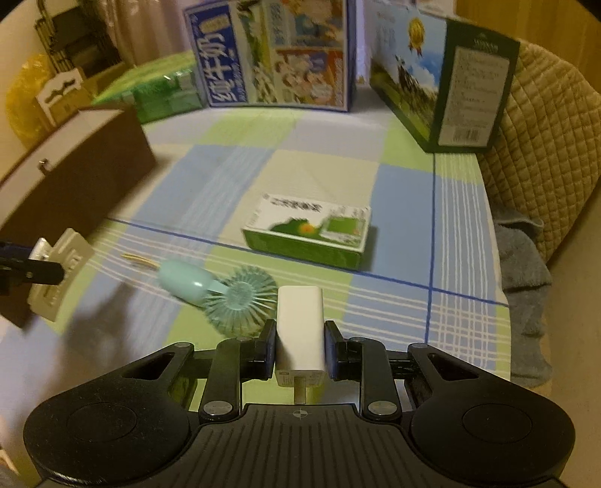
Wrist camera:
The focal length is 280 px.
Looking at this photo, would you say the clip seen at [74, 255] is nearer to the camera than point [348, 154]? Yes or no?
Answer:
Yes.
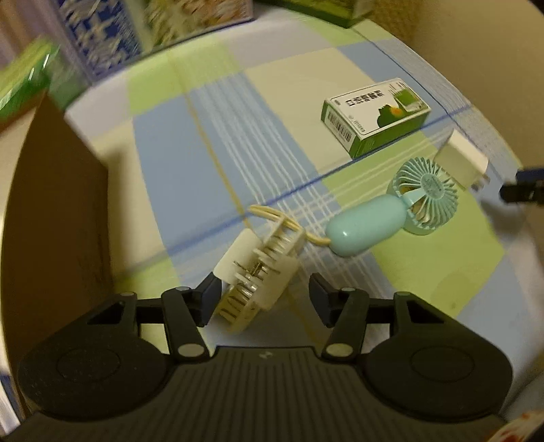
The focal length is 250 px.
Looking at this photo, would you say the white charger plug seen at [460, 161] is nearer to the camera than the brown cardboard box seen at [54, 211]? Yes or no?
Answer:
No.
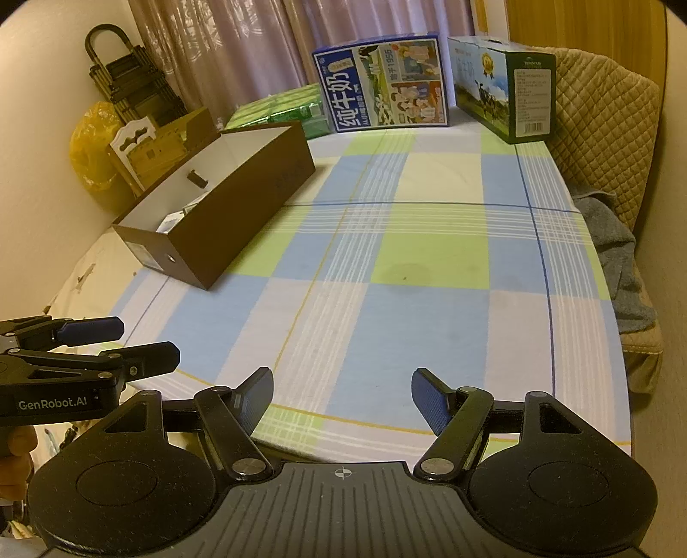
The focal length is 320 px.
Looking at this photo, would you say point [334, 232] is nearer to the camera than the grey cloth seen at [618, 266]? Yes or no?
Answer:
Yes.
